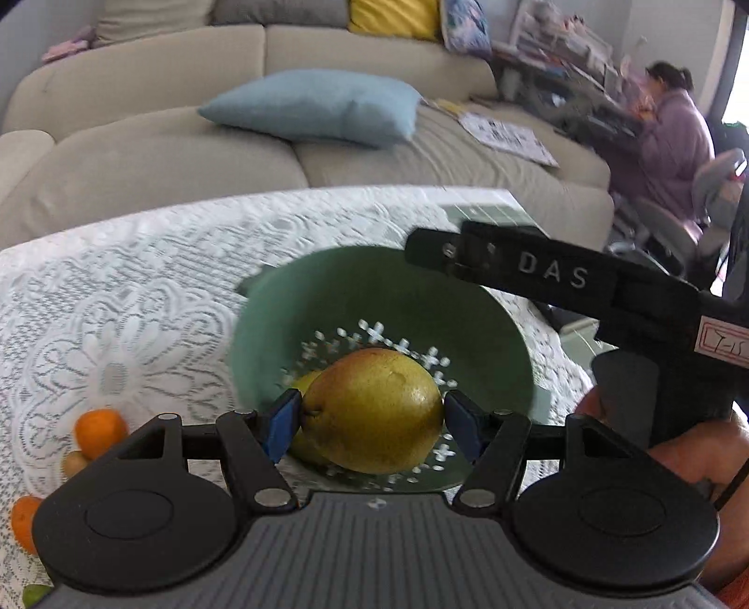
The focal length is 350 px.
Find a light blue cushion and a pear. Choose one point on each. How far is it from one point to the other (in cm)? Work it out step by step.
Light blue cushion: at (295, 104), depth ≈ 58.4 cm
Pear: at (373, 415), depth ≈ 12.3 cm
Offset in the image plane ≈ 47.1 cm
Depth offset = 58.4 - 12.3 = 46.1 cm
Distance = √(offset in the image plane² + depth offset²) = √(47.1² + 46.1²) = 65.9 cm
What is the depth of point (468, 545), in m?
0.05
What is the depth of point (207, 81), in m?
0.82
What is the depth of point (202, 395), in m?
0.25
